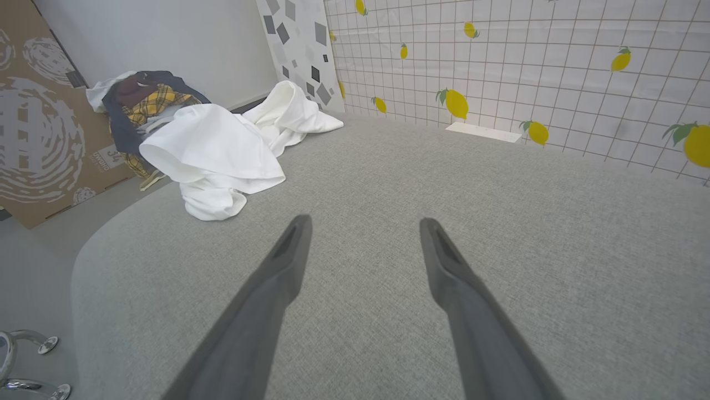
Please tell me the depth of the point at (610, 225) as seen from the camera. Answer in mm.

Close to 207 mm.

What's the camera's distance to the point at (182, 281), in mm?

It's about 241 mm away.

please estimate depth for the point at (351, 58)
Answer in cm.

The depth is 107.2 cm.

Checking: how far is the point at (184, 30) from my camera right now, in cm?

I'd estimate 141.8 cm.

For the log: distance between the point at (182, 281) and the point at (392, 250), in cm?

Roughly 18.9 cm in a straight line.

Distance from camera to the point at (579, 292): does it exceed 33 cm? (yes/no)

No

